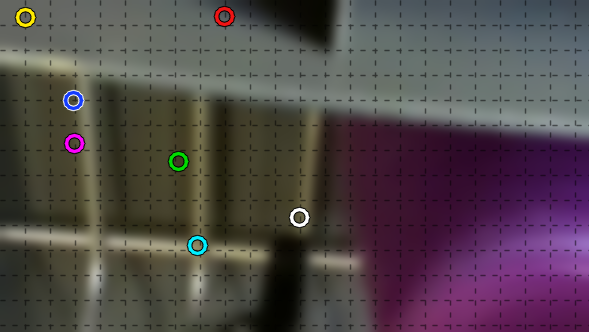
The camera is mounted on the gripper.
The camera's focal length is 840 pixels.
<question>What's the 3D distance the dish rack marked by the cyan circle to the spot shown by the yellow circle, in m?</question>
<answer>The actual distance between the dish rack marked by the cyan circle and the spot shown by the yellow circle is close to 0.155 meters.</answer>
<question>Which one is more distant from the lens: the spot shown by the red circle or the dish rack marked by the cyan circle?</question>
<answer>Comparing how far the spot shown by the red circle and the dish rack marked by the cyan circle are from the camera, the farther is the dish rack marked by the cyan circle.</answer>
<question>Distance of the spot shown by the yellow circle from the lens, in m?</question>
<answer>Relative to the camera, the spot shown by the yellow circle sits at a depth of 0.106 meters.</answer>
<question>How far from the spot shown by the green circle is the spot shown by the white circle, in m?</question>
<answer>As the crow flies, the spot shown by the white circle to the spot shown by the green circle is 0.039 meters.</answer>
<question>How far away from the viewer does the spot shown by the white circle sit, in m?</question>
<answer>The camera's distance to the spot shown by the white circle comes out to 0.249 meters.</answer>
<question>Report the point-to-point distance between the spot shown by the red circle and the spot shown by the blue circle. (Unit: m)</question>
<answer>The vector from the spot shown by the red circle to the spot shown by the blue circle has a length of 0.133 meters.</answer>
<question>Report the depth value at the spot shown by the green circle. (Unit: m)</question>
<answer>From the lens, the spot shown by the green circle is about 0.243 meters away.</answer>
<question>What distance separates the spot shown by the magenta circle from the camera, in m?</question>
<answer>The spot shown by the magenta circle lies at roughly 0.241 meters from the camera.</answer>
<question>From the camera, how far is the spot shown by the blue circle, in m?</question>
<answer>The camera sees the spot shown by the blue circle at a depth of 0.234 meters.</answer>
